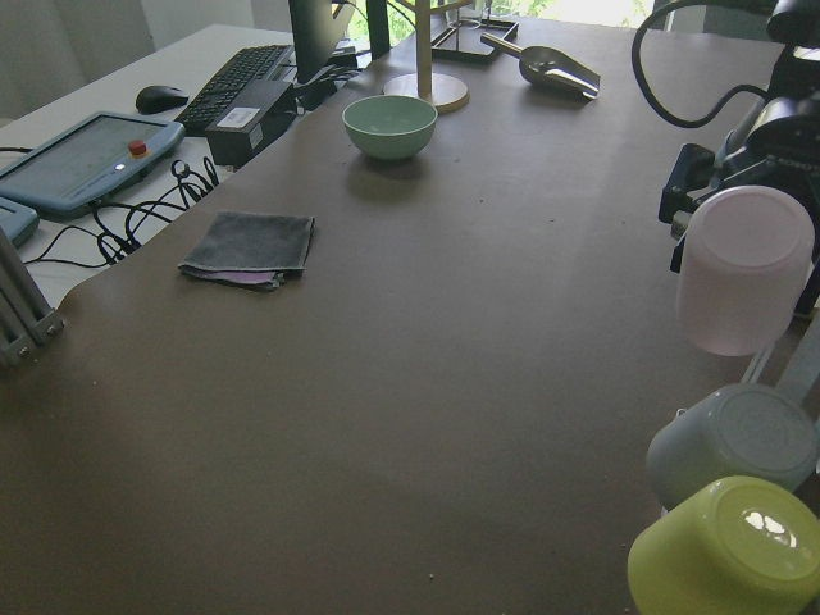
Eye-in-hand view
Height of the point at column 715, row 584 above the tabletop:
5.7 inches.
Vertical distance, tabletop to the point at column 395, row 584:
0.0 inches.
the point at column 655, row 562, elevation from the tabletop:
4.5 inches.
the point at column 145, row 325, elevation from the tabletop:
0.0 inches.
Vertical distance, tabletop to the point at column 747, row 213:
9.6 inches.
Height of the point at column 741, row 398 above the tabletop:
6.4 inches.
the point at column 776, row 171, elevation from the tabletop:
8.7 inches.
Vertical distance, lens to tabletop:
16.1 inches.
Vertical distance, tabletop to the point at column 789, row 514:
6.3 inches.
